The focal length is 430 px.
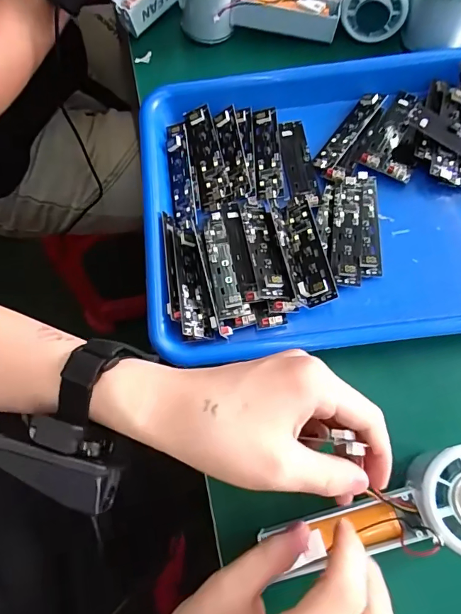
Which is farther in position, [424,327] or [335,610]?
[424,327]

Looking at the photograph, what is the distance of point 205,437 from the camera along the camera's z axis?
21.4 cm

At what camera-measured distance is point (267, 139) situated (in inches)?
14.87

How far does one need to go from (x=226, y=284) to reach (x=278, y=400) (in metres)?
0.128

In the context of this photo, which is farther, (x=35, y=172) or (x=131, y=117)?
(x=131, y=117)

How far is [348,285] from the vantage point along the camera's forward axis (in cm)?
32.8

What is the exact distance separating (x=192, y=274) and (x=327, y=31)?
279 millimetres

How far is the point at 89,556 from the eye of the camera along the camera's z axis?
13.16 inches

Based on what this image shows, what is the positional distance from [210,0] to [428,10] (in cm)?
19.7

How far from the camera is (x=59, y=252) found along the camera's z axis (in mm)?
848

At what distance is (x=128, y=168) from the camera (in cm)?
58.2

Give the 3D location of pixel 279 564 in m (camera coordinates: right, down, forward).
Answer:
(0.026, 0.136, 0.227)

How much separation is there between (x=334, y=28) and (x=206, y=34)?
0.410 ft

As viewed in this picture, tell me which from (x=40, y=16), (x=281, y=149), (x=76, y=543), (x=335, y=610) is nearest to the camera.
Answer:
(x=335, y=610)

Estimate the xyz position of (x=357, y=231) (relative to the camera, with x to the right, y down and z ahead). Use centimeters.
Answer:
(10.0, -6.0, 34.0)

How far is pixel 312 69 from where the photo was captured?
0.376m

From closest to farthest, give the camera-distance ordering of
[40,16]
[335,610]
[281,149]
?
[335,610]
[281,149]
[40,16]

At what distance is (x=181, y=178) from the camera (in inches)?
14.26

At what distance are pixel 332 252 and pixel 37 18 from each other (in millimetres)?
372

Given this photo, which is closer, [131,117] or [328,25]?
[328,25]

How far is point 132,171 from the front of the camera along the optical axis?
58.2 cm

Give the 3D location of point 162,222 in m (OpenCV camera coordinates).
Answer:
(-0.054, -0.066, 0.338)

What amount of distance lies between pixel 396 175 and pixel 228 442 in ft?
0.881
